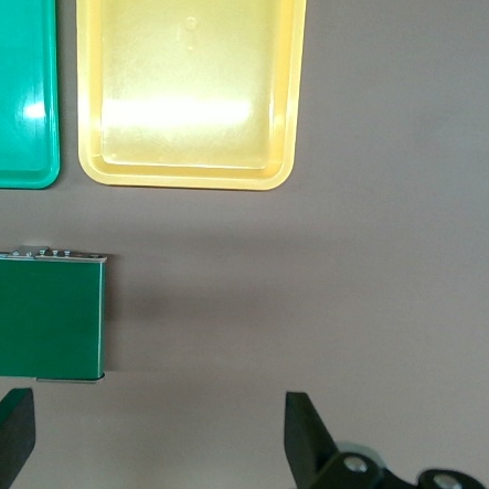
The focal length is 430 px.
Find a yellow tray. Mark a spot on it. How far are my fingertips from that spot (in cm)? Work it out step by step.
Where the fingertips would meet: pixel (163, 402), depth ≈ 16.4 cm
Yellow tray: pixel (190, 63), depth ≈ 52.7 cm
Ahead = object depth - fingertip depth = 52.7 - 16.4 = 36.3 cm
Right of the fingertips ≈ 0.9 cm
Down from the fingertips ≈ -28.7 cm
Distance = √(ahead² + right² + down²) = √(36.3² + 0.9² + (-28.7)²) = 46.3 cm
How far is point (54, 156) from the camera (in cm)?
52.6
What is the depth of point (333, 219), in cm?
56.8
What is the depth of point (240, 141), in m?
0.548
